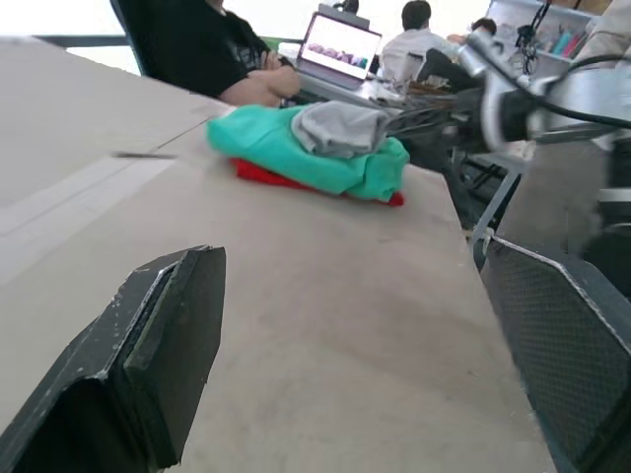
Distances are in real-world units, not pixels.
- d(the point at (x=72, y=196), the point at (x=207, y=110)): 34 centimetres
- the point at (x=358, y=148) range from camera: 44 centimetres
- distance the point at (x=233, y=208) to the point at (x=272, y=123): 15 centimetres
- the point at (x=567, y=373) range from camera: 7 centimetres
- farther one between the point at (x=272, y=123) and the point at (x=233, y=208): the point at (x=272, y=123)
